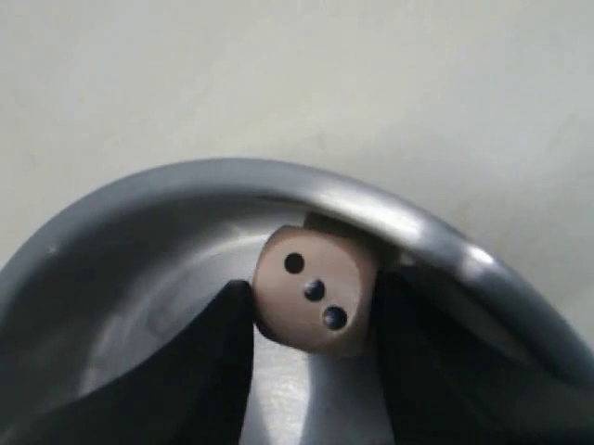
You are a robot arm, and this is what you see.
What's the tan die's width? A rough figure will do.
approx. 3 cm
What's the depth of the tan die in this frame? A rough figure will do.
approx. 11 cm
